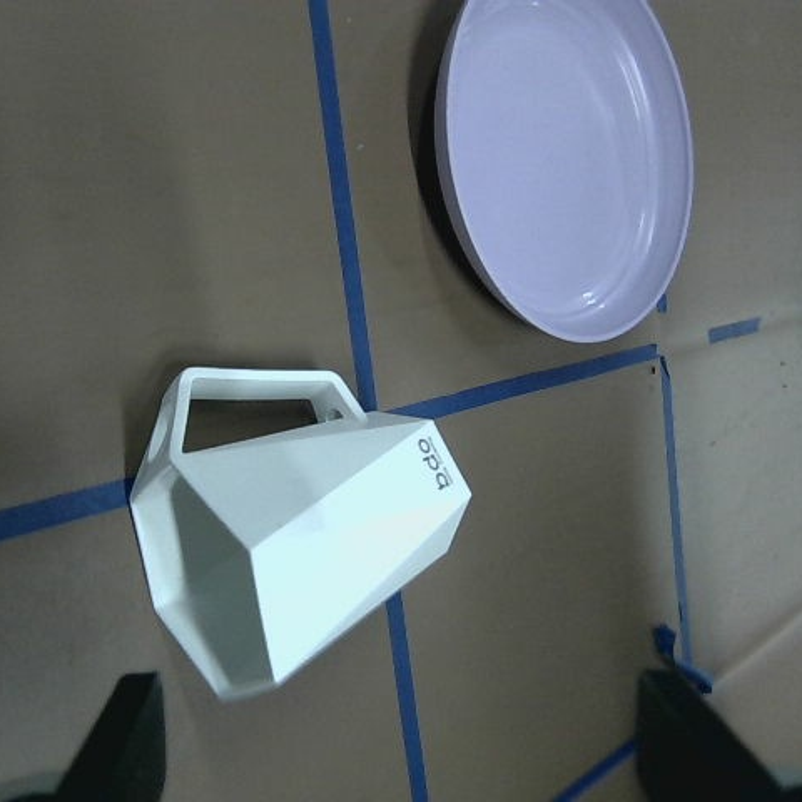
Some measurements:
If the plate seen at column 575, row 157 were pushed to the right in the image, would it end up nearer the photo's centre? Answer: No
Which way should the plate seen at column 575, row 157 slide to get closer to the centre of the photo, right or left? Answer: Left
